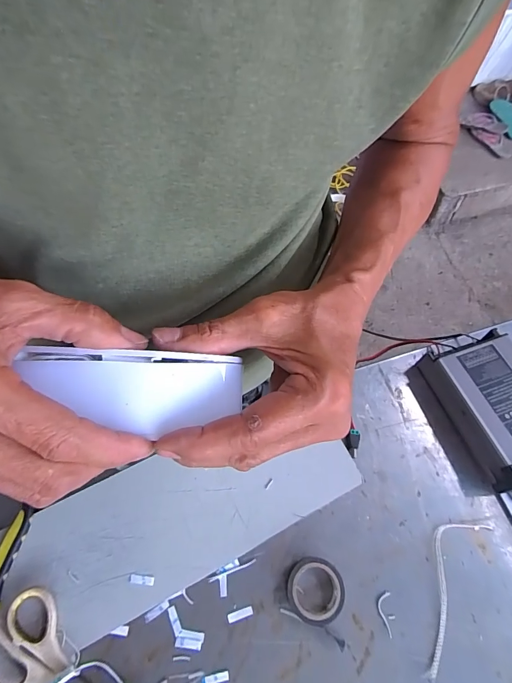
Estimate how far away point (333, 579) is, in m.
0.36
